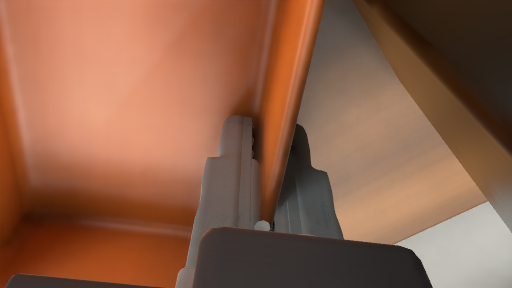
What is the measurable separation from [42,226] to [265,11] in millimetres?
129

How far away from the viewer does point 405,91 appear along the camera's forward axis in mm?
163

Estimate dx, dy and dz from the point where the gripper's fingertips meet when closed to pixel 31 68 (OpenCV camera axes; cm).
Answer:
(-8.0, -2.8, -1.7)

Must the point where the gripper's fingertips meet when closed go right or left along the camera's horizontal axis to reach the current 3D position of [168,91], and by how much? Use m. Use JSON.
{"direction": "left", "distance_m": 0.033}

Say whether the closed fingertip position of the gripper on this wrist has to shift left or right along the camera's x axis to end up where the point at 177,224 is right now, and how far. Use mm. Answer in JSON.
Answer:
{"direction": "left", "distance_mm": 36}

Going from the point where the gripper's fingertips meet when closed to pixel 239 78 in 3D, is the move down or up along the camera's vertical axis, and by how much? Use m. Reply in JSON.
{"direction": "up", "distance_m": 0.025}

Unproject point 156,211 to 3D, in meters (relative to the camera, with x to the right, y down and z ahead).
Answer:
(-0.043, 0.029, 0.176)

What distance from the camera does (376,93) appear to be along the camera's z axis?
163mm

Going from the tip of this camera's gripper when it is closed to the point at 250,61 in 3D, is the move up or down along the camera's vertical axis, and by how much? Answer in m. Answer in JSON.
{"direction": "up", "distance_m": 0.030}

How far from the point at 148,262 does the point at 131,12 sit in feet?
0.32

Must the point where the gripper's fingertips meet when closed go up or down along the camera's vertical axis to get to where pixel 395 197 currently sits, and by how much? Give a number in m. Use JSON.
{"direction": "down", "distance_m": 0.023}

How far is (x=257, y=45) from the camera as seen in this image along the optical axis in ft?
0.45

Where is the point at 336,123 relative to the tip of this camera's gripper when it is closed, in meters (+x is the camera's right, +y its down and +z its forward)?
(0.032, -0.011, 0.012)

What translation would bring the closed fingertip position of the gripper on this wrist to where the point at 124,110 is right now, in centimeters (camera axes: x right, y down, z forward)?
(-5.0, -1.5, -0.9)

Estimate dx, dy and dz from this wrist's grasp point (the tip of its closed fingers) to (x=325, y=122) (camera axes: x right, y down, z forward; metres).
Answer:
(0.028, -0.011, 0.012)

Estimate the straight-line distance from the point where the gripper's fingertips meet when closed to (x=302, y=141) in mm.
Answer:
24

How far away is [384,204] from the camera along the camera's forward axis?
0.19 m

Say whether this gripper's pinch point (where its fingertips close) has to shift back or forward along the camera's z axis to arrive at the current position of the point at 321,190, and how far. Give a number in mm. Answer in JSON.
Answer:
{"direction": "back", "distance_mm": 41}

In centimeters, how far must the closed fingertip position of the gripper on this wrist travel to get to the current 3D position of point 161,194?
4.7

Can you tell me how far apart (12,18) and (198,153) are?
77 millimetres
